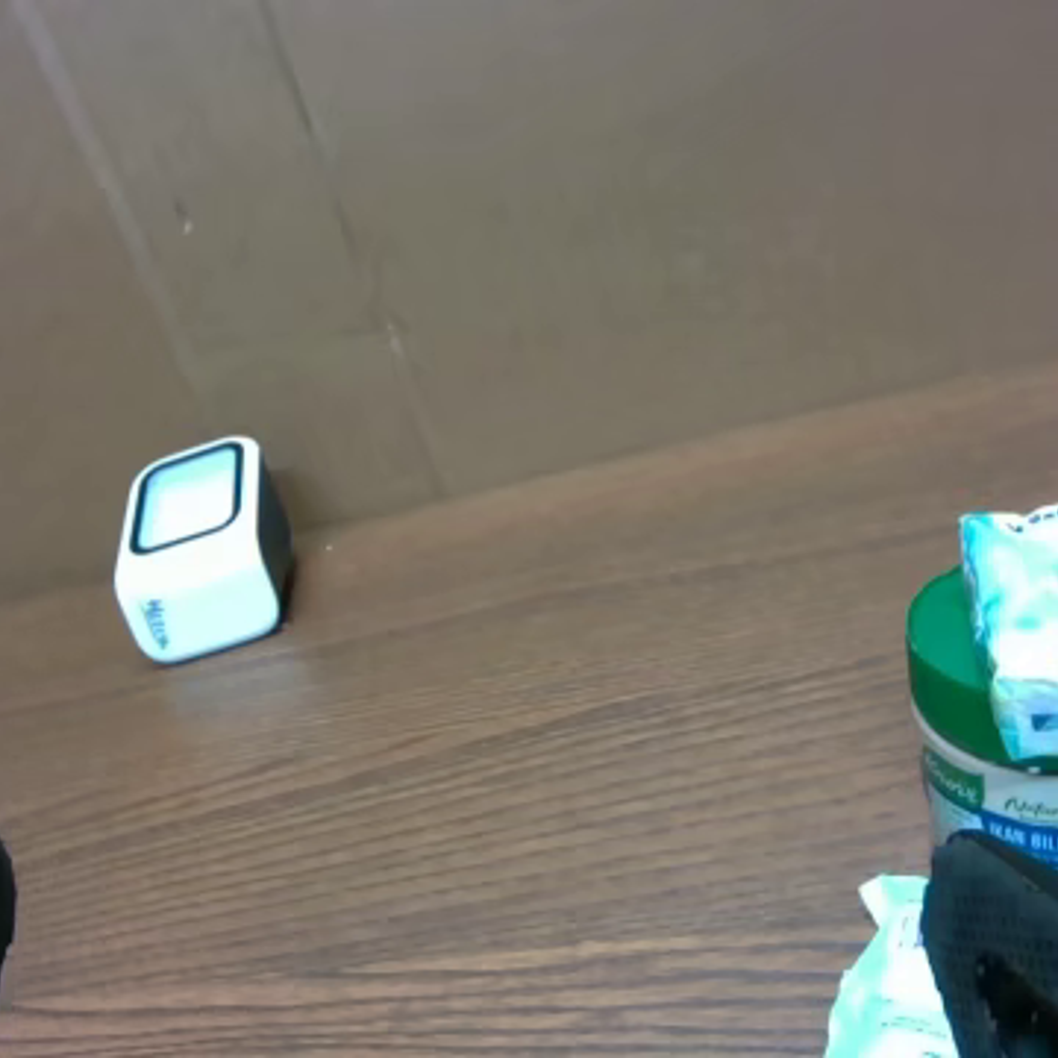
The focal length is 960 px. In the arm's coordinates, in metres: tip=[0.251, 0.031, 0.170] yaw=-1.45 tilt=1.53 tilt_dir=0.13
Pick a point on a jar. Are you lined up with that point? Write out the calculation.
Jar: at (1041, 780)
Where the gripper would land, going straight down: below the picture
Error right in the picture ≈ 0.101 m
Error up in the picture ≈ 0.099 m
Picture right, in the arm's axes = (cos(yaw), sin(yaw)) = (cos(-1.45), sin(-1.45)) = (0.121, -0.993)
Picture up, in the arm's axes = (-sin(yaw), cos(yaw)) = (0.993, 0.121)
Move = error right × picture right + error up × picture up = 0.101 × (0.121, -0.993) + 0.099 × (0.993, 0.121) = (0.111, -0.088) m
Target = tip + move = (0.251, 0.031) + (0.111, -0.088) = (0.362, -0.057) m
Distance to move = √(0.111² + (-0.088)²) = 0.142 m
Lined up (within 0.02 m)? 0.142 ≥ 0.02, so no
